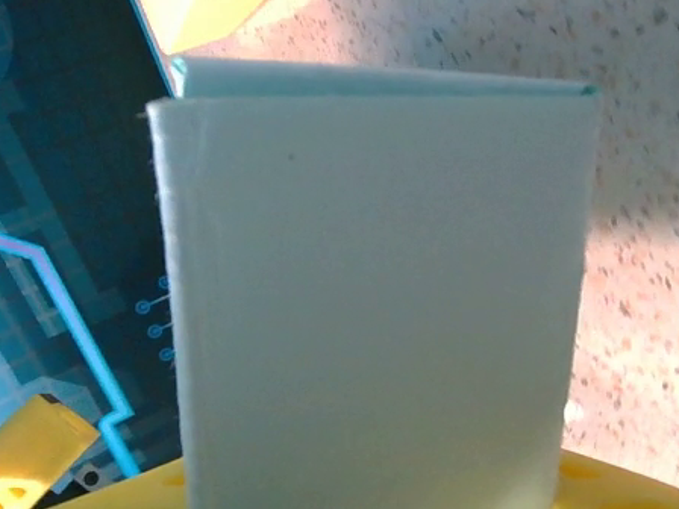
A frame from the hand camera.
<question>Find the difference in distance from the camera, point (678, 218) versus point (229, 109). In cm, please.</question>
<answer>about 7.5 centimeters</answer>
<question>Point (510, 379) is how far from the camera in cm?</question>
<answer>about 6.2 centimeters</answer>
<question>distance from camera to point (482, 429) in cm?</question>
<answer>about 6.2 centimeters</answer>
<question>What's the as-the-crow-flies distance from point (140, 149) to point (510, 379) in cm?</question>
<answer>about 73.7 centimeters</answer>
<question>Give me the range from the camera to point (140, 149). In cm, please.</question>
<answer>about 73.7 centimeters</answer>
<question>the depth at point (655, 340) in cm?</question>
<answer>about 14.9 centimeters</answer>
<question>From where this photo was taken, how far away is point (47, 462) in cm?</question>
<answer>about 18.0 centimeters</answer>
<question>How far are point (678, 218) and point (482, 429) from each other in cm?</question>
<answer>about 9.2 centimeters</answer>
